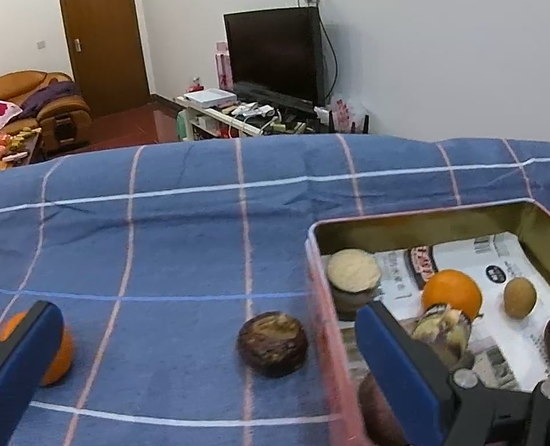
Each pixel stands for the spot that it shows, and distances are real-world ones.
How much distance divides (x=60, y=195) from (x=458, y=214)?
0.327 m

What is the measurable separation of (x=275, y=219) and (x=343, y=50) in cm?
142.2

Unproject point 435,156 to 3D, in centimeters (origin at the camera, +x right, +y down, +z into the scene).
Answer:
(14.2, -5.5, 28.2)

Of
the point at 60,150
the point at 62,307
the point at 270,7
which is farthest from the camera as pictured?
the point at 60,150

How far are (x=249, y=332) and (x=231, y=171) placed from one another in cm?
14.0

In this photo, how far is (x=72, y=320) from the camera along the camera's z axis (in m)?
0.206

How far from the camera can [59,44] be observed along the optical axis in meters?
3.055

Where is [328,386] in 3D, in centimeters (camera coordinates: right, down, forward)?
(3.1, 8.4, 16.8)

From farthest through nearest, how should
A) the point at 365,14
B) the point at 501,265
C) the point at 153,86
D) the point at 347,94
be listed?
1. the point at 153,86
2. the point at 347,94
3. the point at 365,14
4. the point at 501,265

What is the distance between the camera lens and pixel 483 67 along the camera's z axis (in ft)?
3.057

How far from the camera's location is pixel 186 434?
147 mm

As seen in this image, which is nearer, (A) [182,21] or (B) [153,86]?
(A) [182,21]

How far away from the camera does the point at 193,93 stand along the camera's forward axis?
2120mm

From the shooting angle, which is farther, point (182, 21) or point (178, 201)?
point (182, 21)

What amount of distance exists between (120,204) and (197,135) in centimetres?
210.2

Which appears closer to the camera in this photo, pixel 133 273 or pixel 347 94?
pixel 133 273

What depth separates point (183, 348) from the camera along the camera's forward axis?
0.195 meters

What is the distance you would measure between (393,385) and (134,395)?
140mm

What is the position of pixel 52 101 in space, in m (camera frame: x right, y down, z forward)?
(-2.022, -1.137, 2.657)

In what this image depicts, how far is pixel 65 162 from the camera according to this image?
29.1 cm

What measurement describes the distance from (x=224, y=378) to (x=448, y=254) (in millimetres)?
184

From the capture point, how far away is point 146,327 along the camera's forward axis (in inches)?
8.16

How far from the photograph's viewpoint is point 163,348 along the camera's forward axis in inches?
7.64
